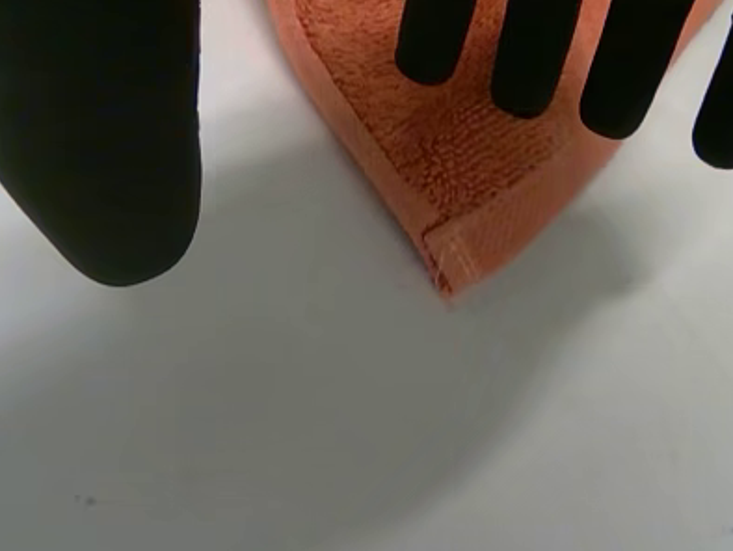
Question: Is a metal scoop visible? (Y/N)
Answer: N

